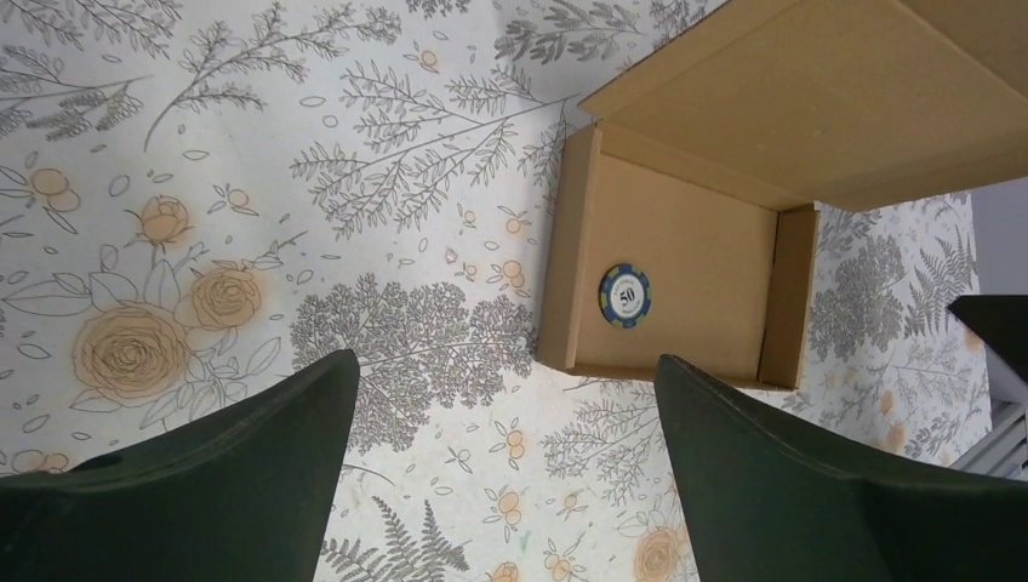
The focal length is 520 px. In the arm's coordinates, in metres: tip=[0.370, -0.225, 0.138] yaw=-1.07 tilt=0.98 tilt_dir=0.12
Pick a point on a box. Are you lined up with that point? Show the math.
Box: pixel (844, 103)
Where the gripper would land if lowered straight down: (386, 336)
Error right in the image ≈ 0.173 m
Error up in the image ≈ 0.107 m
Image right, in the arm's axes = (cos(yaw), sin(yaw)) = (cos(-1.07), sin(-1.07)) = (0.480, -0.877)
Image up, in the arm's axes = (-sin(yaw), cos(yaw)) = (0.877, 0.480)
Move = error right * image right + error up * image up = 0.173 * (0.480, -0.877) + 0.107 * (0.877, 0.480) = (0.177, -0.100) m
Goal = tip + move = (0.370, -0.225) + (0.177, -0.100) = (0.547, -0.325) m
Length of the move = sqrt(0.177^2 + (-0.100)^2) = 0.203 m
Lined up (within 0.02 m)? 0.203 >= 0.02, so no
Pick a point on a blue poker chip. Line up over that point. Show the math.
Blue poker chip: pixel (626, 294)
Where the gripper would land if lowered straight down: (386, 336)
Error right in the image ≈ 0.149 m
Error up in the image ≈ 0.022 m
Image right, in the arm's axes = (cos(yaw), sin(yaw)) = (cos(-1.07), sin(-1.07)) = (0.480, -0.877)
Image up, in the arm's axes = (-sin(yaw), cos(yaw)) = (0.877, 0.480)
Move = error right * image right + error up * image up = 0.149 * (0.480, -0.877) + 0.022 * (0.877, 0.480) = (0.091, -0.120) m
Goal = tip + move = (0.370, -0.225) + (0.091, -0.120) = (0.461, -0.345) m
Length of the move = sqrt(0.091^2 + (-0.120)^2) = 0.151 m
Lined up to begin with (within 0.02 m)? 0.151 >= 0.02, so no
